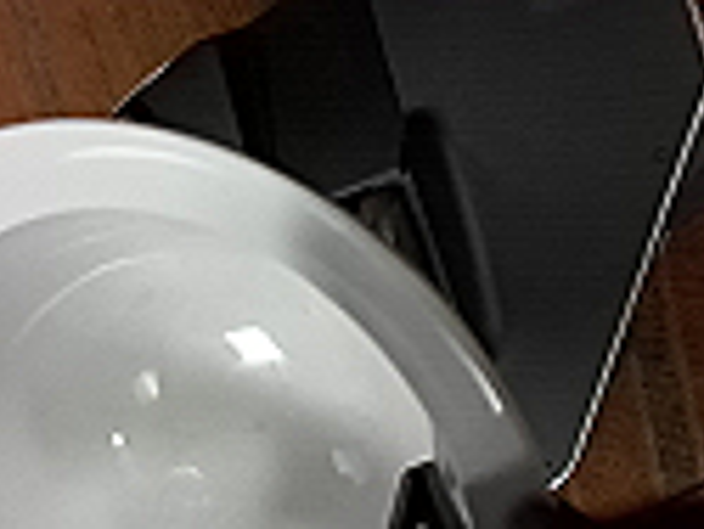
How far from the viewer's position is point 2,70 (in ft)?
4.09

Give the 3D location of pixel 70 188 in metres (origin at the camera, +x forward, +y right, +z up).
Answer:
(0.133, -0.070, 0.019)

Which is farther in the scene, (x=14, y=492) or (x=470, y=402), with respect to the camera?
(x=14, y=492)

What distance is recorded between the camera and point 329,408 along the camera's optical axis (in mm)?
158

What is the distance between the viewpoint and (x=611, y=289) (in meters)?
0.37

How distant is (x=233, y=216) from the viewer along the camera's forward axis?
4.88 inches

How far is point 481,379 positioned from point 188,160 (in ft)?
0.28

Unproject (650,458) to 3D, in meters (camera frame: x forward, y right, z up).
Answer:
(0.671, 0.410, -0.268)

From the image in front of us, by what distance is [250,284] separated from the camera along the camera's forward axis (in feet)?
0.50

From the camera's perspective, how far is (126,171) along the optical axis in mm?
127

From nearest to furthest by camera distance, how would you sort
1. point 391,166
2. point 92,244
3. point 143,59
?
point 92,244, point 391,166, point 143,59

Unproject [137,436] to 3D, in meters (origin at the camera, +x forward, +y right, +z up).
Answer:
(0.167, -0.068, -0.055)

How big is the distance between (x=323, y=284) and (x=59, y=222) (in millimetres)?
75

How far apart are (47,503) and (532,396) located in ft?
1.13

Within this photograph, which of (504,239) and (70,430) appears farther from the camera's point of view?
(504,239)

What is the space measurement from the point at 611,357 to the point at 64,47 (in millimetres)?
1200

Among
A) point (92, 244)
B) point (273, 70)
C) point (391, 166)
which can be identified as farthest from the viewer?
point (273, 70)

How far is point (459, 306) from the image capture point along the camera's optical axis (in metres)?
0.42

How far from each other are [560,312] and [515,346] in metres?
0.05

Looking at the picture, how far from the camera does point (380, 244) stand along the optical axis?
116 mm

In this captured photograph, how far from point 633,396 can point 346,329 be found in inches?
26.19

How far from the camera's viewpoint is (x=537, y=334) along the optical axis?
39.8 centimetres
